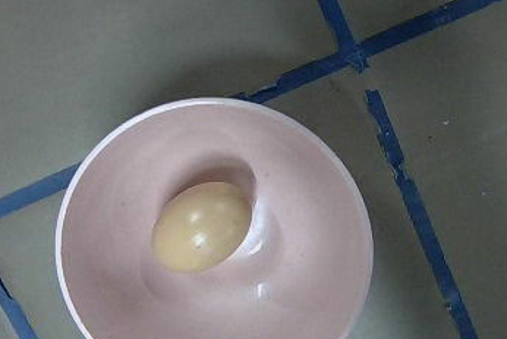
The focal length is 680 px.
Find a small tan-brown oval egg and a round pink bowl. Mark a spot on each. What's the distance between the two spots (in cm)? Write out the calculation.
Small tan-brown oval egg: at (204, 223), depth ≈ 35.3 cm
Round pink bowl: at (233, 332), depth ≈ 37.9 cm
Difference across the image ≈ 6.4 cm
Depth difference = 37.9 - 35.3 = 2.6 cm
Straight-line distance = √(difference across the image² + depth difference²) = √(6.4² + 2.6²) = 6.9 cm
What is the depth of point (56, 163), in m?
0.378
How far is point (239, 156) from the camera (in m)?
0.370
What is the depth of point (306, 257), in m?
0.380
